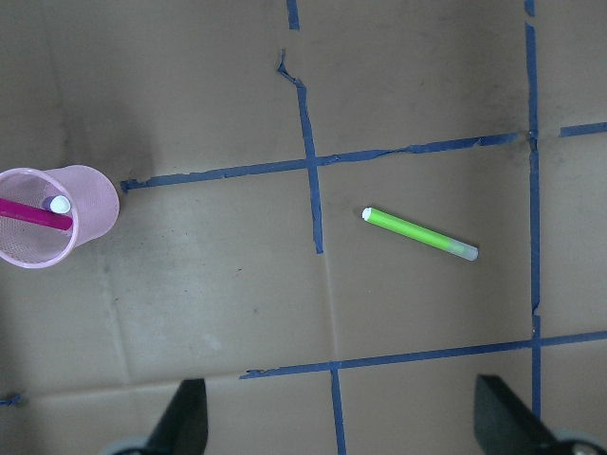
The camera sees the surface at [526, 136] at a depth of 464 mm.
Between the surface at [253, 416] and the surface at [178, 114], the one more in the foreground is the surface at [178, 114].
The surface at [118, 345] sits 513 mm from the camera.
Of the surface at [86, 63] and the surface at [445, 410], the more distant from the viewpoint is the surface at [445, 410].
The estimated distance from the surface at [86, 63] to the surface at [118, 345] is 315 mm.
The distance of the surface at [178, 114] from the surface at [526, 136] is about 369 mm.
Looking through the camera, the surface at [228, 221] is about 483 mm away.
